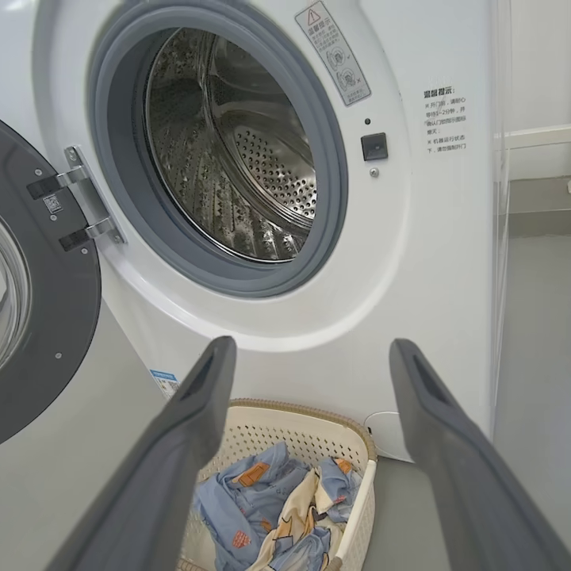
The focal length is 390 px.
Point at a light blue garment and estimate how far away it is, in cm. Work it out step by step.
Position in the image: (232, 504)
Edges: (211, 532), (301, 480)
Span in pixels = √((301 - 211)² + (532 - 480)²) = 104 px
Physical span ≈ 12.2 cm
Depth = focal length · physical span / span in pixels = 390 · 12.2 / 104 = 45.8 cm
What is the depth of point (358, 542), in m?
0.374
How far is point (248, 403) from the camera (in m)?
0.544
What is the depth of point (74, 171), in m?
0.466
